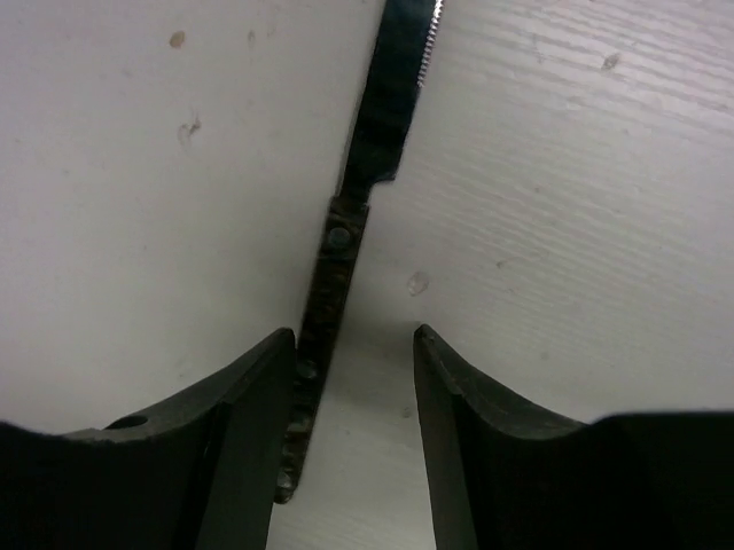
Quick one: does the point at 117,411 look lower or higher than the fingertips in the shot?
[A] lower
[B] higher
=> [A] lower
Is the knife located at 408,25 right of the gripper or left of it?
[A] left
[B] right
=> [B] right
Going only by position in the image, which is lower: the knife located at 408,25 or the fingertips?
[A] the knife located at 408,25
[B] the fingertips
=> [B] the fingertips
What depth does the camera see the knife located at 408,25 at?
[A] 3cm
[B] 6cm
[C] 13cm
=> [C] 13cm
